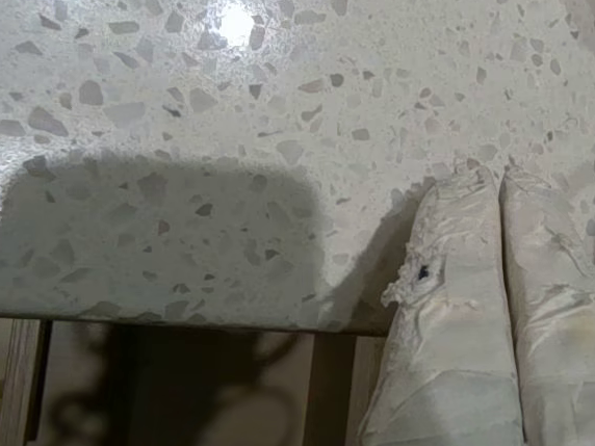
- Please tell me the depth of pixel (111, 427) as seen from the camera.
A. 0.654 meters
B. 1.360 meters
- A
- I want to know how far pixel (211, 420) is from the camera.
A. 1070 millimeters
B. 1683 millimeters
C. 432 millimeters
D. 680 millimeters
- D
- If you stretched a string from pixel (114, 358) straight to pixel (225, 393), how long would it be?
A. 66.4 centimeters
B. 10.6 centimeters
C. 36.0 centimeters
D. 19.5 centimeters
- B
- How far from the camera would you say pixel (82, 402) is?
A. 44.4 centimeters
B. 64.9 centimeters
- B
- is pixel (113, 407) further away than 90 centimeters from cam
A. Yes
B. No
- B
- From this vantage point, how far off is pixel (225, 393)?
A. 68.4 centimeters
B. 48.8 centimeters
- A
